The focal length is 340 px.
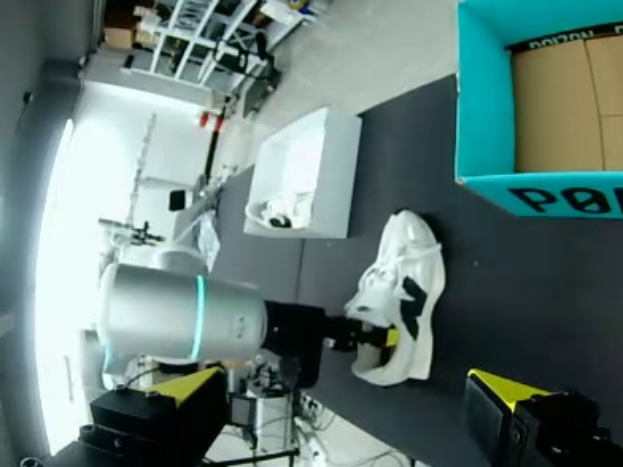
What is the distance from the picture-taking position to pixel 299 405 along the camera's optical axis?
83.05 inches

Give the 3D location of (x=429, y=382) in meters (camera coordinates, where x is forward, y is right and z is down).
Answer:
(0.486, 0.190, 0.242)

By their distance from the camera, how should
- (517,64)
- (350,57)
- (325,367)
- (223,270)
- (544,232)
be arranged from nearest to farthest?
1. (544,232)
2. (517,64)
3. (325,367)
4. (223,270)
5. (350,57)

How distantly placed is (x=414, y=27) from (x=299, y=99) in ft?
4.62

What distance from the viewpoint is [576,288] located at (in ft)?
1.05

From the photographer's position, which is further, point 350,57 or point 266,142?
point 350,57

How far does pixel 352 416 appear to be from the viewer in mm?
624

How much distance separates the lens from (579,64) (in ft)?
1.07

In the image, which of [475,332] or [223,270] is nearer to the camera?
[475,332]

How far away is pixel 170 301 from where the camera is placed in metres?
0.33

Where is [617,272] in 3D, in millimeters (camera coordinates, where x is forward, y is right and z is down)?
(273, 359, 39)

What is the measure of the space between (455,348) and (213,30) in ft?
16.31

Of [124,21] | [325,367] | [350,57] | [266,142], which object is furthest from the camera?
[124,21]

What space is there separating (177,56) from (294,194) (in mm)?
4934

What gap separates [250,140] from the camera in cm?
400.1

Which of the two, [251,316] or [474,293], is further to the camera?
[474,293]

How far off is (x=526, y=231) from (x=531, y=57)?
0.935 feet

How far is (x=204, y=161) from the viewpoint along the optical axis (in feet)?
16.84

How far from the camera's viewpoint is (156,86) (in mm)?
4634

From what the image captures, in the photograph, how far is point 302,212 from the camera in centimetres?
80.6

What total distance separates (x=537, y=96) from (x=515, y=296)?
11.86 inches

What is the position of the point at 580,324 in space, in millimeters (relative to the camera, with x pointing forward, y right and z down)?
(303, 328, 108)

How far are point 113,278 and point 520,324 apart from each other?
49.8 cm
